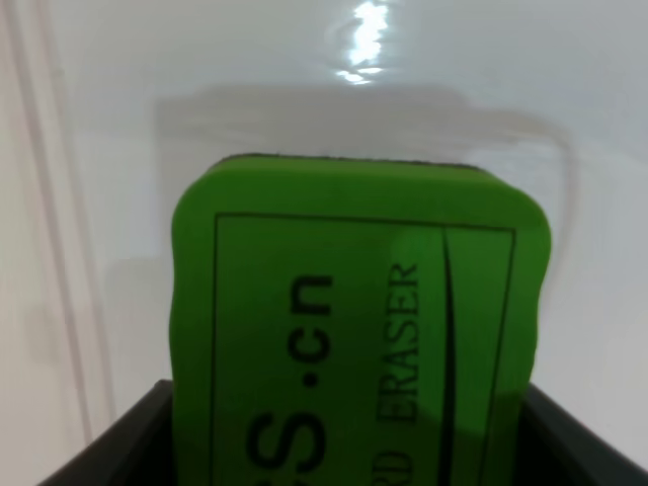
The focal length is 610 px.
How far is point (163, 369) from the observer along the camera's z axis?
0.236 m

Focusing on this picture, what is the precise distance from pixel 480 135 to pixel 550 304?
0.233ft

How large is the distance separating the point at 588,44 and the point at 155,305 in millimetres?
177

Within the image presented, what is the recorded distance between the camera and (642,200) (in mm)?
224

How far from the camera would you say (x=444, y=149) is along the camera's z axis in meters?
0.217

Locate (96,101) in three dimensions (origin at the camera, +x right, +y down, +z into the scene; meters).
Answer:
(-0.076, -0.047, 0.209)

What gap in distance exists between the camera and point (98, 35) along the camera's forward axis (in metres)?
0.203

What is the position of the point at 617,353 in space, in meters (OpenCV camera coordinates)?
(0.114, 0.044, 0.241)

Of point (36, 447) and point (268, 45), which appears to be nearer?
point (268, 45)

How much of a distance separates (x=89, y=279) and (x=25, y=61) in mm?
77

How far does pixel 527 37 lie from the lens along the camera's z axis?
20.8 centimetres

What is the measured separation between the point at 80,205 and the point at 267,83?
3.10 inches

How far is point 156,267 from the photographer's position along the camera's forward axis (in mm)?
225

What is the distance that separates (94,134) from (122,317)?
0.221ft

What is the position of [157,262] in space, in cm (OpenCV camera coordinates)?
(-6.0, 0.8, 22.5)

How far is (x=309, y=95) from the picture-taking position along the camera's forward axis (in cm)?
21.0

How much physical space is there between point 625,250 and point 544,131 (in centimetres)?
5.6

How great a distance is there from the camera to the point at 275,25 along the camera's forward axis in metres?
0.204

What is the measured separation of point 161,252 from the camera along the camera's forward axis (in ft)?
0.735
